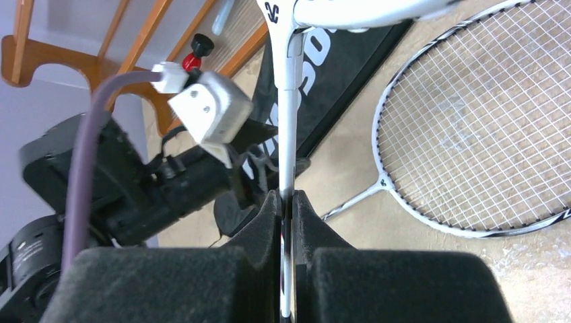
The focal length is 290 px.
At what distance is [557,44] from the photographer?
0.242 metres

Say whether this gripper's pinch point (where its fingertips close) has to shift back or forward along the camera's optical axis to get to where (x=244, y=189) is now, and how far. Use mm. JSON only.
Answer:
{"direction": "forward", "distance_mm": 137}

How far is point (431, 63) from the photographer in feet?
1.015

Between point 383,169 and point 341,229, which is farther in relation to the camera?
point 341,229

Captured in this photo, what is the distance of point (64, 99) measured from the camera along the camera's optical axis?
2.528 ft

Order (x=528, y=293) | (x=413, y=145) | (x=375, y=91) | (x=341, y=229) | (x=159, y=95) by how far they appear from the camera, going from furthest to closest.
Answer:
(x=159, y=95)
(x=341, y=229)
(x=375, y=91)
(x=413, y=145)
(x=528, y=293)

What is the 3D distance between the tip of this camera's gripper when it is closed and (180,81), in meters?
0.130

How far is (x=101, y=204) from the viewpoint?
23.0 cm

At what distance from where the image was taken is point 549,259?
0.798 ft

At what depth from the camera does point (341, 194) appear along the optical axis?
1.269 ft

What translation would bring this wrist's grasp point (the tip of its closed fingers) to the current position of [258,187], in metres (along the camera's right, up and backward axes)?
(-0.031, -0.005, -0.138)

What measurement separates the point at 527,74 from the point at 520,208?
4.67 inches

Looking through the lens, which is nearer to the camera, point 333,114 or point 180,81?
point 180,81

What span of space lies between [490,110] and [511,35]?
6.8cm

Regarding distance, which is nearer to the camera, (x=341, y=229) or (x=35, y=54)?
(x=341, y=229)

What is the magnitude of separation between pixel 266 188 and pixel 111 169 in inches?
5.10

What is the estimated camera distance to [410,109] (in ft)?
1.064

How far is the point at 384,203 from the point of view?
34.5 centimetres

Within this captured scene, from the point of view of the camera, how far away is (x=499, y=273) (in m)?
0.267

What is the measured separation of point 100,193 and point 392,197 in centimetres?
28.9

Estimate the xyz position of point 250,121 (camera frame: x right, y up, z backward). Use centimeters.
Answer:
(-4.6, 5.2, -33.6)

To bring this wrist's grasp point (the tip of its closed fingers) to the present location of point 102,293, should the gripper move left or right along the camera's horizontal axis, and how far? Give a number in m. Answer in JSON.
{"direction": "left", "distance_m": 0.019}

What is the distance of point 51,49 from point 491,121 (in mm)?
766

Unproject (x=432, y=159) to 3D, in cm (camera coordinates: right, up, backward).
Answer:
(15.0, 0.8, -30.8)

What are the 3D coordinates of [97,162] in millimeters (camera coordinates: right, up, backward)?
(-141, 3, -212)

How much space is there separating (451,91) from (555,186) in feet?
0.401

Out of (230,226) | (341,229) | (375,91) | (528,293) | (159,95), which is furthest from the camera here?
(159,95)
